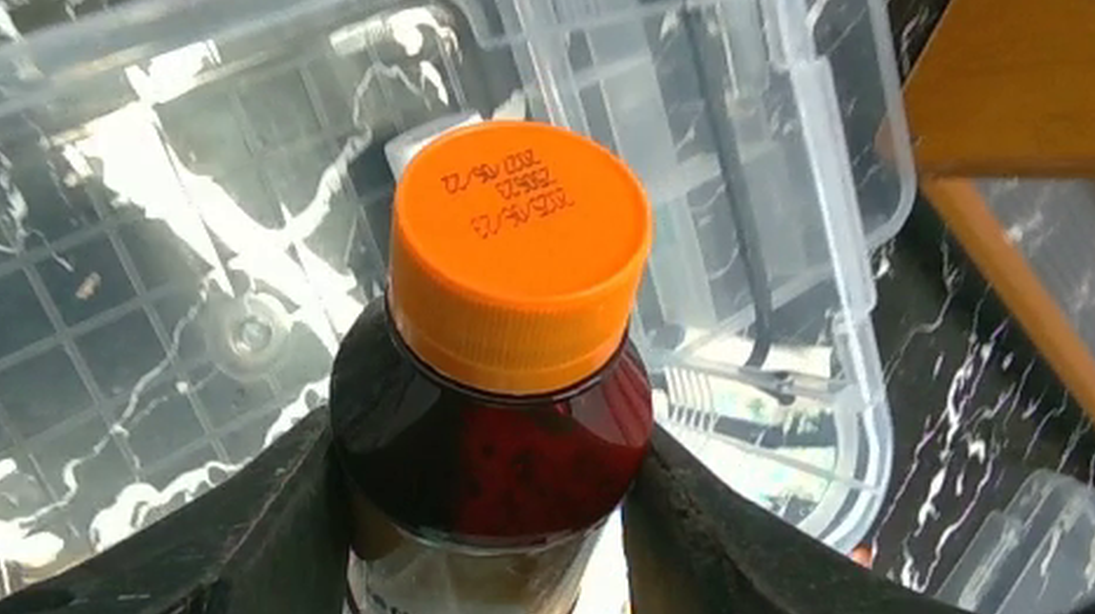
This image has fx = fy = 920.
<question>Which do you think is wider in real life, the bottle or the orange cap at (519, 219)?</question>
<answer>the bottle</answer>
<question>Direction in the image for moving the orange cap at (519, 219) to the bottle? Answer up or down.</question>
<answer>down</answer>
